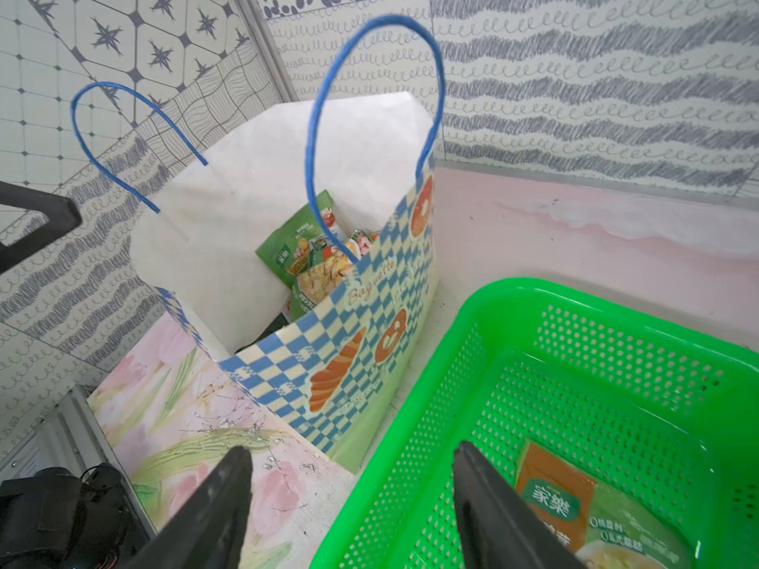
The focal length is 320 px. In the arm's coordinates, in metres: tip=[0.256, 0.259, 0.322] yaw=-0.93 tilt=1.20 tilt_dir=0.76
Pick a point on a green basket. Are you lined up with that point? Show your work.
Green basket: at (663, 408)
Going straight down, the gripper lands at: (440, 541)
Gap right in the image ≈ 0.228 m
Gap up in the image ≈ 0.090 m
Image right, in the arm's axes = (cos(yaw), sin(yaw)) = (cos(-0.93), sin(-0.93)) = (0.598, -0.802)
Image up, in the arm's axes = (-sin(yaw), cos(yaw)) = (0.802, 0.598)
Move = gap right * image right + gap up * image up = 0.228 * (0.598, -0.802) + 0.090 * (0.802, 0.598) = (0.209, -0.129) m
New position = tip + move = (0.256, 0.259) + (0.209, -0.129) = (0.465, 0.130) m
Distance to move = sqrt(0.209^2 + (-0.129)^2) = 0.246 m
Lined up (within 0.02 m)? 0.246 >= 0.02, so no
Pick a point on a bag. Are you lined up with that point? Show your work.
Bag: at (321, 372)
Going straight down, the gripper lands at: (440, 541)
Gap right in the image ≈ -0.047 m
Gap up in the image ≈ 0.074 m
Image right, in the arm's axes = (cos(yaw), sin(yaw)) = (cos(-0.93), sin(-0.93)) = (0.598, -0.802)
Image up, in the arm's axes = (-sin(yaw), cos(yaw)) = (0.802, 0.598)
Move = gap right * image right + gap up * image up = -0.047 * (0.598, -0.802) + 0.074 * (0.802, 0.598) = (0.031, 0.082) m
New position = tip + move = (0.256, 0.259) + (0.031, 0.082) = (0.287, 0.341) m
Distance to move = sqrt(0.031^2 + 0.082^2) = 0.088 m
Lined up (within 0.02 m)? 0.088 >= 0.02, so no
